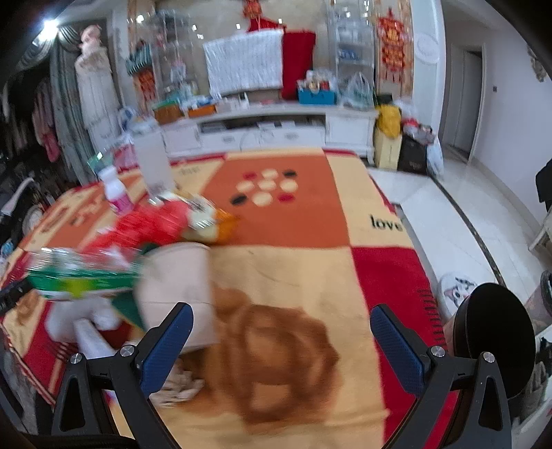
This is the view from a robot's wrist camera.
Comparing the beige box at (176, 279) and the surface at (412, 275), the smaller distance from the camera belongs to the beige box at (176, 279).
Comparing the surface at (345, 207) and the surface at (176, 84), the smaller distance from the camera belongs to the surface at (345, 207).
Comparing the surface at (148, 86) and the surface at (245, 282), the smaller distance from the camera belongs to the surface at (245, 282).
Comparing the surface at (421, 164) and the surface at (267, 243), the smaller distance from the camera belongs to the surface at (267, 243).
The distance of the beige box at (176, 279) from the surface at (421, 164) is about 201.0 cm.
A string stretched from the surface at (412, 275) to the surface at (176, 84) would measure 234.4 cm.
